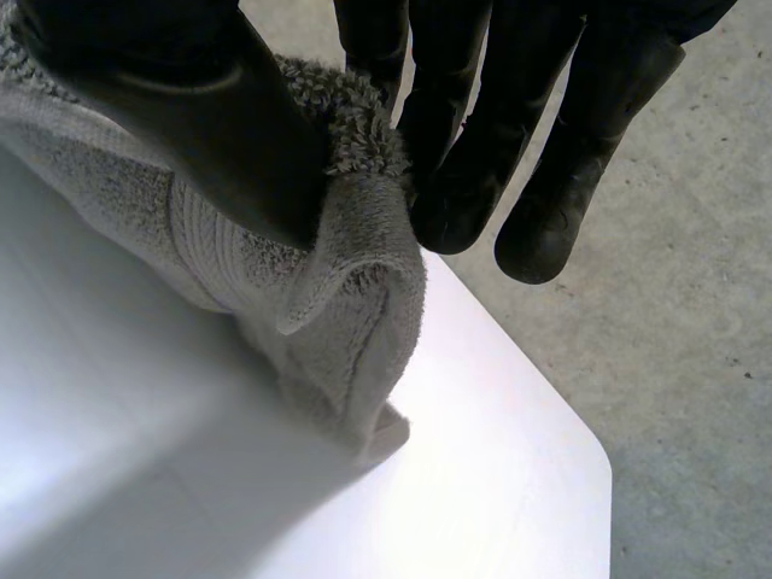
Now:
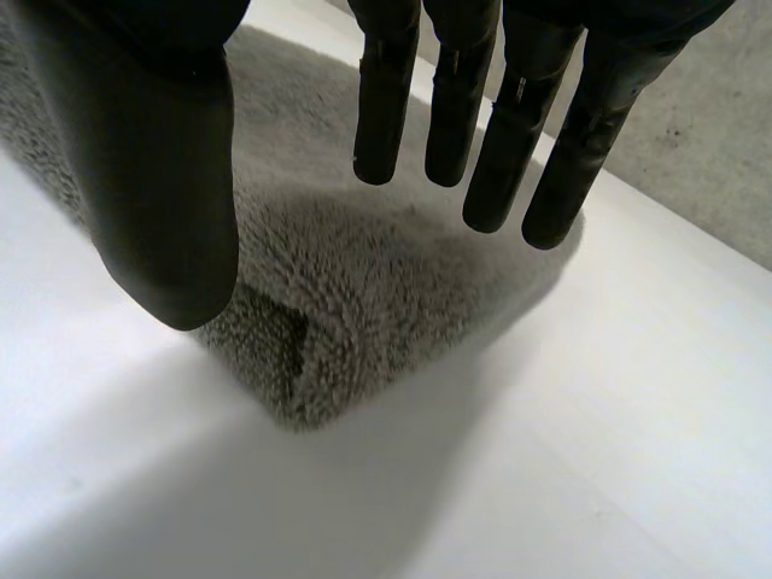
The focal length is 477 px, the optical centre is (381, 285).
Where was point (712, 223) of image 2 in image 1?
[465, 275]
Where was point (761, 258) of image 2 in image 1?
[492, 309]
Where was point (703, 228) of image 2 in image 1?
[460, 277]
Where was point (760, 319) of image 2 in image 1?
[435, 359]
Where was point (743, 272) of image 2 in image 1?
[462, 319]
